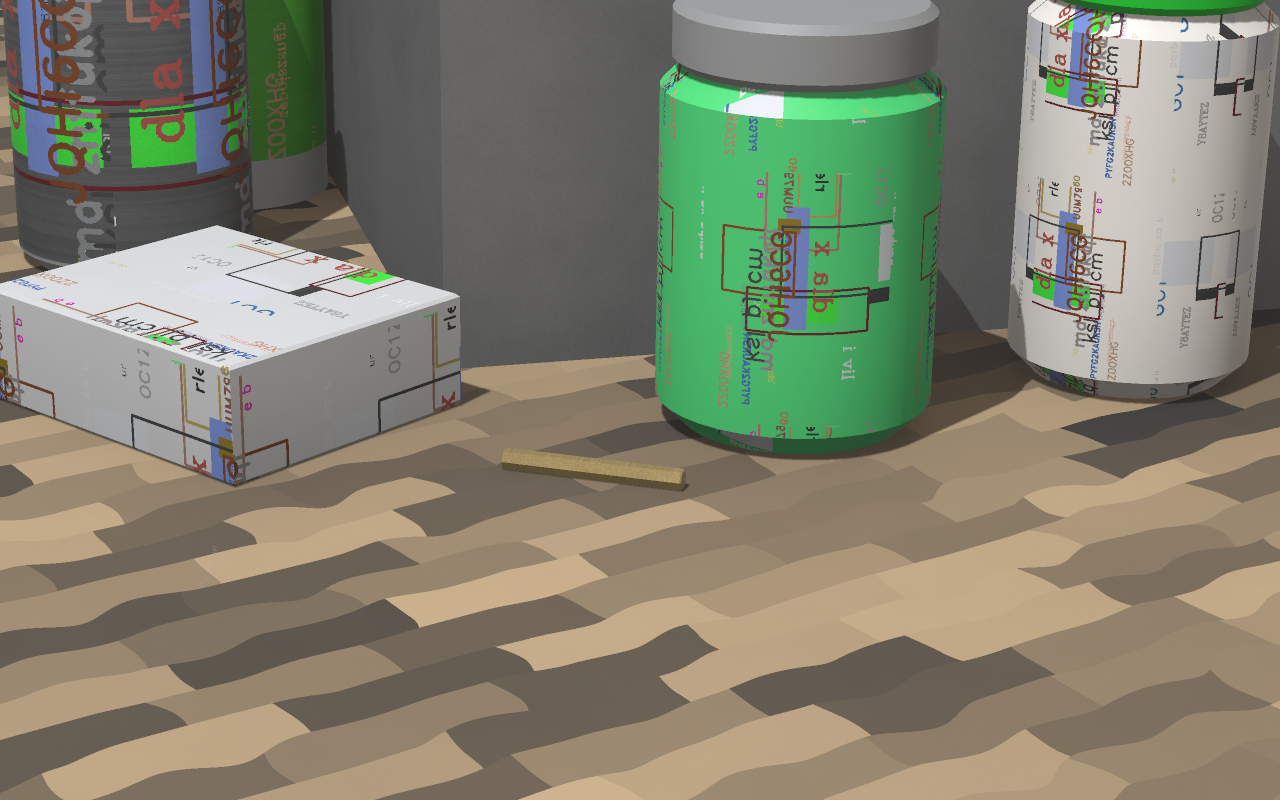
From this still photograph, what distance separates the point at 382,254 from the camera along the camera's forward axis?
75.2cm

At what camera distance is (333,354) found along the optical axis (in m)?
0.607

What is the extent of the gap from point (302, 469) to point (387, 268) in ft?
0.494

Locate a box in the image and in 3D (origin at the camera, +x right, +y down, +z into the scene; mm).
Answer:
(228, 351), at (-92, -11, 593)

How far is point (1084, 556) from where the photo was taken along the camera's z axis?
1.846 ft

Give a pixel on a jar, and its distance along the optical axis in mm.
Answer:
(799, 220), 592 mm

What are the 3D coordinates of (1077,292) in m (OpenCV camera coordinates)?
(0.106, -0.026, 0.646)

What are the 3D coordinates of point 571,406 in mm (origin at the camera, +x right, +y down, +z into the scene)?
(-17, 2, 645)

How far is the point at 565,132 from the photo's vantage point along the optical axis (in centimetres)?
65.6

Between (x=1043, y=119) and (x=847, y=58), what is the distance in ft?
0.261

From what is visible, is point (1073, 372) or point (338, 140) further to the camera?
point (338, 140)

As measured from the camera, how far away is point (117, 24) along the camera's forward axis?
0.707 m

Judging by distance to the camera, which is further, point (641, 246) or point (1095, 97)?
point (641, 246)

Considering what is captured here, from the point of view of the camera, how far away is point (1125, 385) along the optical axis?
25.58 inches

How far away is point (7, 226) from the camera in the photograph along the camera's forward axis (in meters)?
0.783

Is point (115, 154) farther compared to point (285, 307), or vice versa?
point (115, 154)

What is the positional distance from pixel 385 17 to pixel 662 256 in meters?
0.139

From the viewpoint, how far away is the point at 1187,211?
634mm

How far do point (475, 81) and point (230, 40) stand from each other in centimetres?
11.2
